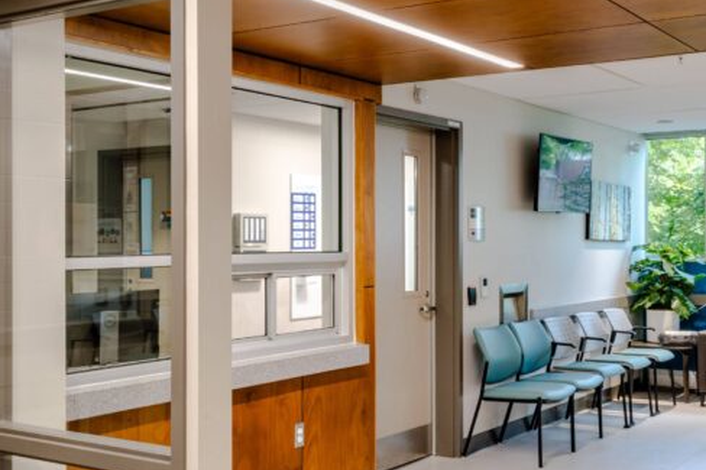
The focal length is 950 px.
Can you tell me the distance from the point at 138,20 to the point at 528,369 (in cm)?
451

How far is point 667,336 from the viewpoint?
8.67 meters

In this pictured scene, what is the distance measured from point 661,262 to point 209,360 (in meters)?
7.10

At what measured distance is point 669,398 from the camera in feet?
28.8

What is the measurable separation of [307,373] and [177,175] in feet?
7.53

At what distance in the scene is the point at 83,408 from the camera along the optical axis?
3.39 meters

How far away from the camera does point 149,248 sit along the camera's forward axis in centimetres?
301

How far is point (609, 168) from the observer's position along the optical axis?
8724 millimetres

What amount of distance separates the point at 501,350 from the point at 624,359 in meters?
1.64

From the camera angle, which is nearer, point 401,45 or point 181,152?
point 181,152

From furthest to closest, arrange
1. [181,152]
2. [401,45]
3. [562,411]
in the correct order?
[562,411] > [401,45] > [181,152]

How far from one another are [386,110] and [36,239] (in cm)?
281

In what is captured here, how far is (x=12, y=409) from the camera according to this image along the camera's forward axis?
3.24m

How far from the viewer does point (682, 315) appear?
8836 mm

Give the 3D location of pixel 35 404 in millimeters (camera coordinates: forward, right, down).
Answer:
(3254, -1058, 567)

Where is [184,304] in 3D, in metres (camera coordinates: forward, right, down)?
(2.75, -0.48, 0.20)

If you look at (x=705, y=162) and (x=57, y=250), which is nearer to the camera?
(x=57, y=250)

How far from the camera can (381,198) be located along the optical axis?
19.5 ft

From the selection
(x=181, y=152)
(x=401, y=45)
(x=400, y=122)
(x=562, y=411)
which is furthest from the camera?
(x=562, y=411)

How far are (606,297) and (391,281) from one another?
3405 millimetres

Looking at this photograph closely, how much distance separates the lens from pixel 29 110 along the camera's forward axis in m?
3.29

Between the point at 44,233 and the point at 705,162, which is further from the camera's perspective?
the point at 705,162

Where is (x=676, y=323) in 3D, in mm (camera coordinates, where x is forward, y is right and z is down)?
(8931, 3099, 845)
